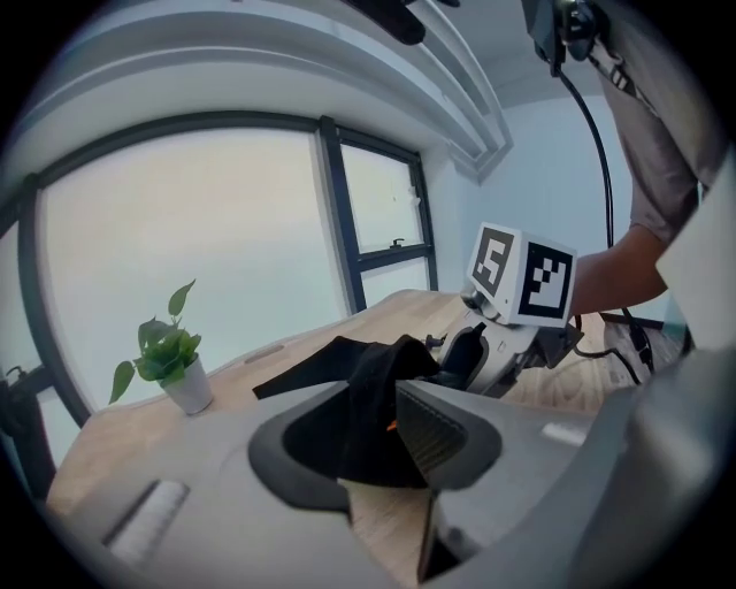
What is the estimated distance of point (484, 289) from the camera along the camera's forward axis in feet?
0.450

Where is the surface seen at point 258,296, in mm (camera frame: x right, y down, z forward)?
(-520, -3, 716)

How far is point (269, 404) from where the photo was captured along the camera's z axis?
0.063m

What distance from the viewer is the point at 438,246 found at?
143.1 cm

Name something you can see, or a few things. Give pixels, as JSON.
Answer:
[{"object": "small potted plant", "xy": [173, 364]}]

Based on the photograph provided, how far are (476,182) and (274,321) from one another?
2.413 m

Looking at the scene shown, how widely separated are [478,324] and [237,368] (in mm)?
533

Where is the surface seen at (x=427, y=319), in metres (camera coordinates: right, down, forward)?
(0.168, 0.067, 0.502)

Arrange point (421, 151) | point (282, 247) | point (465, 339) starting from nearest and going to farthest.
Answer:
point (465, 339), point (282, 247), point (421, 151)

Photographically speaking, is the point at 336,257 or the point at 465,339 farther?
the point at 336,257

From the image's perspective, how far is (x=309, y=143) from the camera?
0.752m

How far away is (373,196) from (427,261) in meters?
0.763

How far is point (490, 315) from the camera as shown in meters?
0.141

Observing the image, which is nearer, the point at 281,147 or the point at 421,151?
the point at 281,147

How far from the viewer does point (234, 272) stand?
0.634 metres

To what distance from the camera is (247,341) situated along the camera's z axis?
0.696 m

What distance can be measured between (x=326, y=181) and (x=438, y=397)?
1.042 metres

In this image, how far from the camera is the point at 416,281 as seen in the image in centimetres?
144.2
